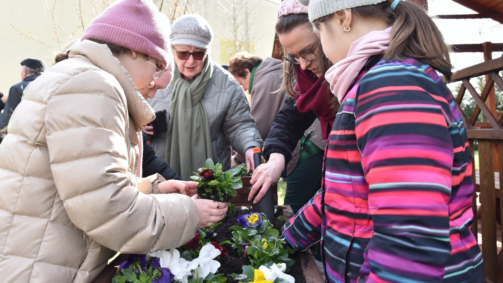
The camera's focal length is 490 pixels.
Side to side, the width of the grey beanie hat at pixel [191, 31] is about 0.2 metres.
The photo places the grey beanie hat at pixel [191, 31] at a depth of 2.4 metres.
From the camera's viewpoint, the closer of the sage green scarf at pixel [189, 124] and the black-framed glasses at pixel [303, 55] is the black-framed glasses.
